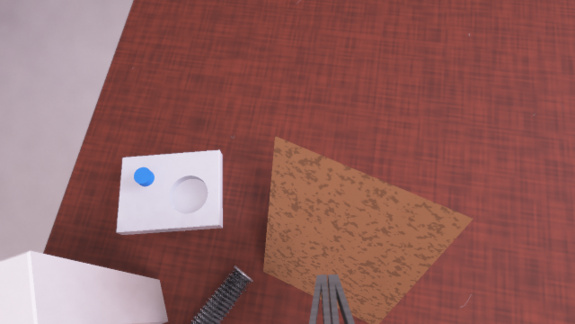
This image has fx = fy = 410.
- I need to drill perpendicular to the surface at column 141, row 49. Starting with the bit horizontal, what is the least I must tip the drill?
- 90 deg
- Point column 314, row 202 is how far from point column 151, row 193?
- 15.0 cm
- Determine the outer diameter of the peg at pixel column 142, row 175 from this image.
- 1.2 cm
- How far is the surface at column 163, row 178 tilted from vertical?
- 90 deg
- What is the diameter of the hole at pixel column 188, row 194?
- 2.8 cm
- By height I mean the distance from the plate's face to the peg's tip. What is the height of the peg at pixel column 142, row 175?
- 0.7 cm
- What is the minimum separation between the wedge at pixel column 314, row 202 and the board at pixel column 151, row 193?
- 4.0 cm
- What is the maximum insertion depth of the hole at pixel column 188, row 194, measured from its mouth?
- 0.8 cm
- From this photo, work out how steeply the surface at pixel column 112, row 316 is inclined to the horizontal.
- 90 deg
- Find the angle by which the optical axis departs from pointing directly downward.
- 20 deg
